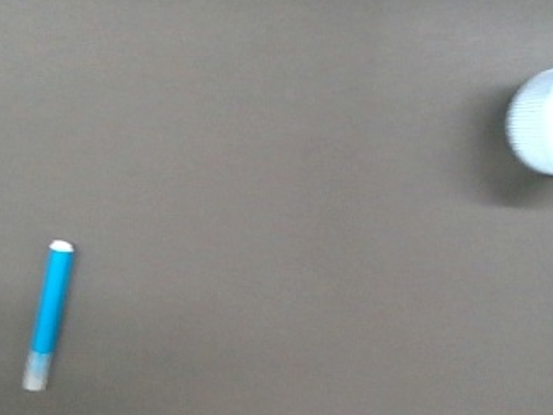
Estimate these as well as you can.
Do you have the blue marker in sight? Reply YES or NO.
YES.
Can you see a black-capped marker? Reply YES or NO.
NO.
